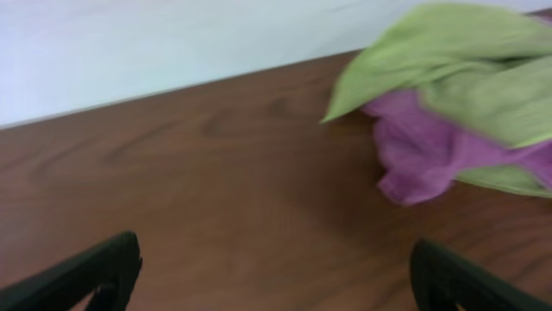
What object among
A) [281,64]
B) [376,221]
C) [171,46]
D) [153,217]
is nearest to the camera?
[376,221]

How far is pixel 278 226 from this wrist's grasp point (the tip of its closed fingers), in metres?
0.190

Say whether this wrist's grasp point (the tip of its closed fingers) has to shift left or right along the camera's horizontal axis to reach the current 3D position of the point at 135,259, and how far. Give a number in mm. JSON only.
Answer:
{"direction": "left", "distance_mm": 46}

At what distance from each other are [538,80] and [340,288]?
0.245 meters

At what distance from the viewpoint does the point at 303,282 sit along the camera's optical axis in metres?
0.250

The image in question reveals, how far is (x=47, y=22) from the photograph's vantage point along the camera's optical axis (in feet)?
1.148

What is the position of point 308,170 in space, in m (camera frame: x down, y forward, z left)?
(0.018, 0.309, -0.038)

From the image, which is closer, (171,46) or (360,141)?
(360,141)

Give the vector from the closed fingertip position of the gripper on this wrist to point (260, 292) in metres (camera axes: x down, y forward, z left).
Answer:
(0.090, 0.157, 0.012)

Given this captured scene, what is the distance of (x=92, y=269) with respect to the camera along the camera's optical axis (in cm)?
7.1

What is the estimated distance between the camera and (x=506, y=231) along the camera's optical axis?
24.3 cm

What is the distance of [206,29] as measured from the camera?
1.263ft

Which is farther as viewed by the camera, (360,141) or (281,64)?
(281,64)

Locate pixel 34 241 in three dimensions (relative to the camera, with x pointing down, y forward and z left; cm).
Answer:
(10.1, 32.1, 27.7)

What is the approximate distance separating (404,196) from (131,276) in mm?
250

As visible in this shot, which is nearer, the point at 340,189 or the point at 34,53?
the point at 340,189

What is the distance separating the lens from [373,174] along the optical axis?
0.965 feet

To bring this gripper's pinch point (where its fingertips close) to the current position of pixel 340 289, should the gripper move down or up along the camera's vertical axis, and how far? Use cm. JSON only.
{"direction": "down", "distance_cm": 8.3}

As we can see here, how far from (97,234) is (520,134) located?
420 millimetres

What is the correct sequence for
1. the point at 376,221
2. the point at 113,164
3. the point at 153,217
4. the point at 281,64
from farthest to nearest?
the point at 281,64 → the point at 113,164 → the point at 153,217 → the point at 376,221

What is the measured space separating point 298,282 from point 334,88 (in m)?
0.240

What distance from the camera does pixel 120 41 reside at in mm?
381

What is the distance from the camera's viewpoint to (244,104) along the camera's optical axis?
0.381 metres

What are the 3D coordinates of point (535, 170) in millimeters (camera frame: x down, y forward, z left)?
(13, 219, -207)

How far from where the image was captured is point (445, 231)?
252mm

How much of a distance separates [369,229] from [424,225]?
5.0 cm
